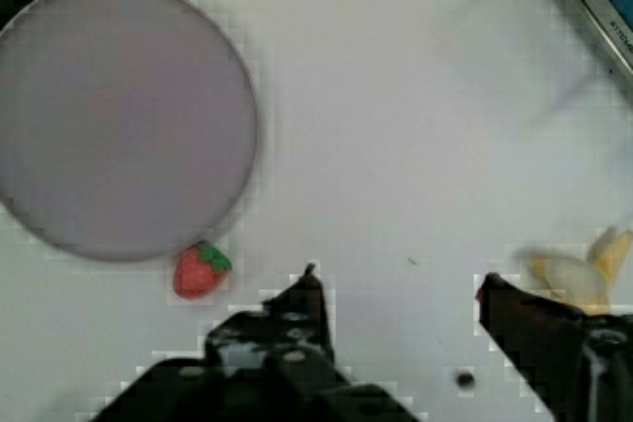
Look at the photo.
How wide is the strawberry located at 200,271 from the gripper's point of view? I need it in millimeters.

53

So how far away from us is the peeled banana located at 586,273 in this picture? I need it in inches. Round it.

21

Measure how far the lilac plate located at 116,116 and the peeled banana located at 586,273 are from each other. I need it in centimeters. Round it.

43

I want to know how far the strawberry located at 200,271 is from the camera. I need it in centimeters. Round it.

52

